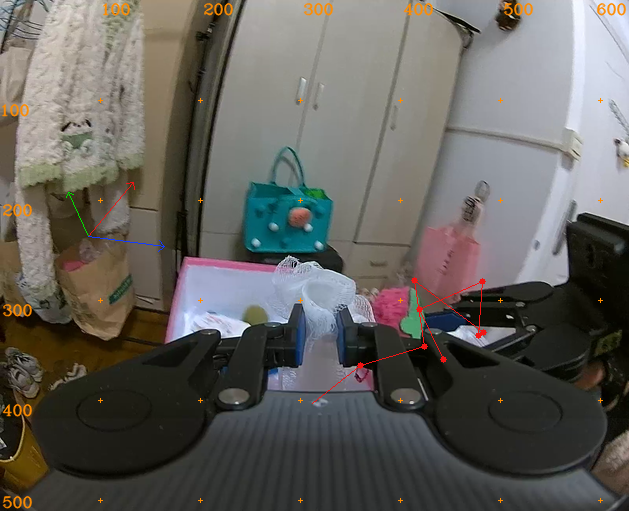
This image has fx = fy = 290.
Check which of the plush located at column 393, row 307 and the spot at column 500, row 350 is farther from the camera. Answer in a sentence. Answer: As for the plush located at column 393, row 307 and the spot at column 500, row 350, the farther away is the plush located at column 393, row 307.
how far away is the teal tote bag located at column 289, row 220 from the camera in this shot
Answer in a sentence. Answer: The distance between the lens and the teal tote bag located at column 289, row 220 is 96.2 cm.
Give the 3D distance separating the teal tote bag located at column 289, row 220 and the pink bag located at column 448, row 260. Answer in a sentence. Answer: A string stretched from the teal tote bag located at column 289, row 220 to the pink bag located at column 448, row 260 would measure 67.1 cm.
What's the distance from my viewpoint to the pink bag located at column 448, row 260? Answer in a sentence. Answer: In camera coordinates, the pink bag located at column 448, row 260 has a depth of 112.8 cm.
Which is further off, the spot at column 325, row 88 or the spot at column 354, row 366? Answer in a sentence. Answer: Between the spot at column 325, row 88 and the spot at column 354, row 366, the object deeper in the scene is the spot at column 325, row 88.
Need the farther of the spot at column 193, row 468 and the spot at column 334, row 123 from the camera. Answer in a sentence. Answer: Comparing the spot at column 193, row 468 with the spot at column 334, row 123, the object at greater depth is the spot at column 334, row 123.
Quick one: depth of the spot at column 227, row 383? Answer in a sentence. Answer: The spot at column 227, row 383 is at a depth of 6.3 cm.
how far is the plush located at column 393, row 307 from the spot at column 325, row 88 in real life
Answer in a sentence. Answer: Taking depth into account, the spot at column 325, row 88 and the plush located at column 393, row 307 are 103.4 cm apart.
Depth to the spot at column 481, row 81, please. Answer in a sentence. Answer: The camera is separated from the spot at column 481, row 81 by 103.9 cm.
